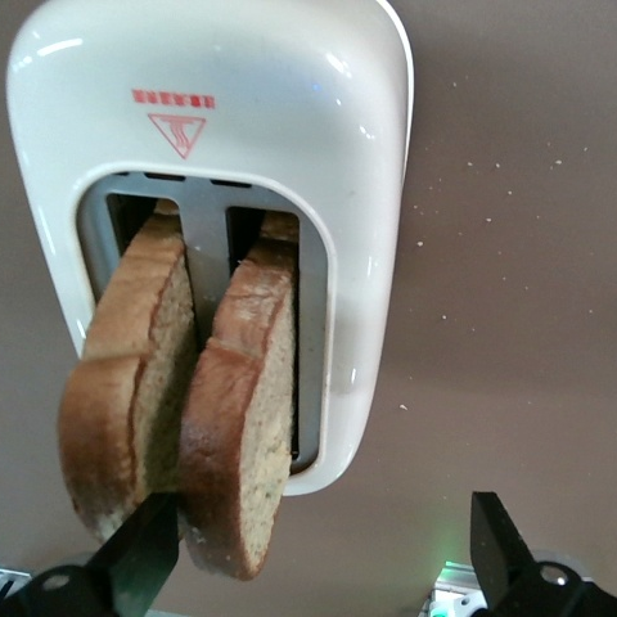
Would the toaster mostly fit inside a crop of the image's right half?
no
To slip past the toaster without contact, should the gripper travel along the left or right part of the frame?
right
